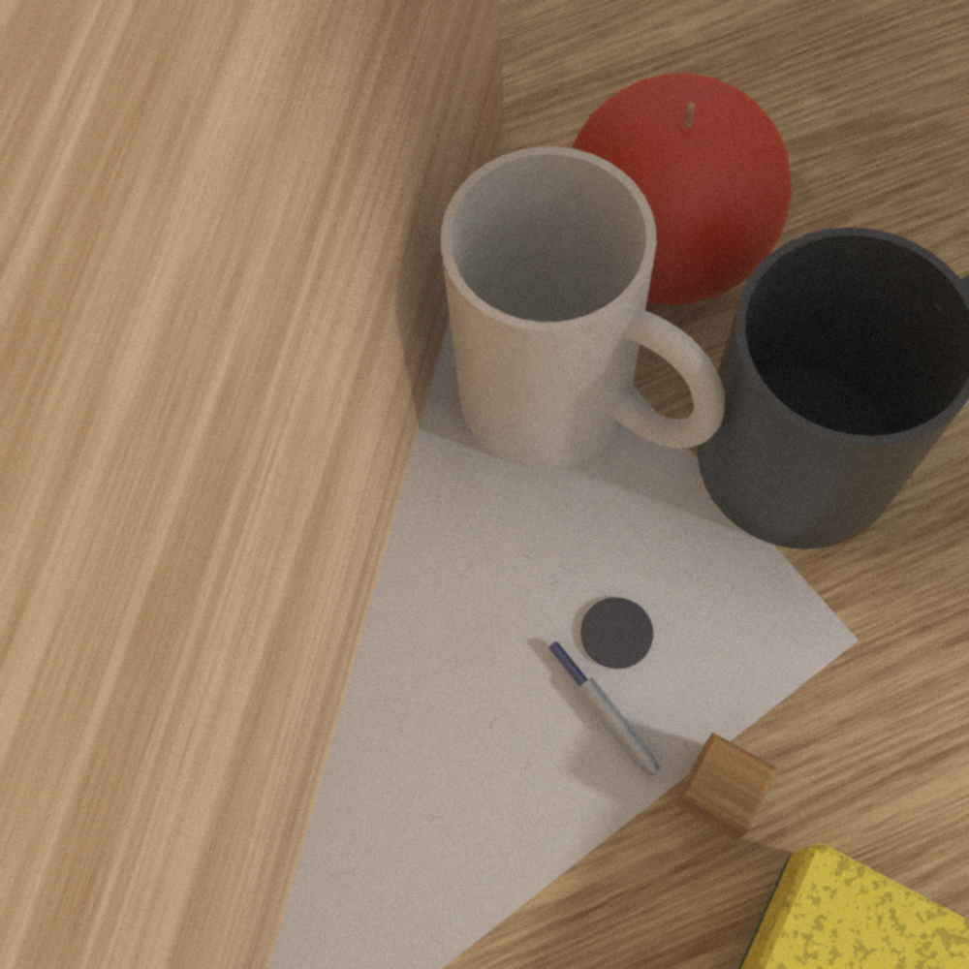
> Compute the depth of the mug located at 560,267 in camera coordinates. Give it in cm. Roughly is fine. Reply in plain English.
Approximately 45 cm.
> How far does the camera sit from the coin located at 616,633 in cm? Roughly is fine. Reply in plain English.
The camera is 44 cm from the coin located at 616,633.
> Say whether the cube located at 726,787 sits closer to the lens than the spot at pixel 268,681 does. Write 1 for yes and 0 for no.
0
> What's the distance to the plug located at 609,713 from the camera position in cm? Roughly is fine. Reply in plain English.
Maybe 43 cm.
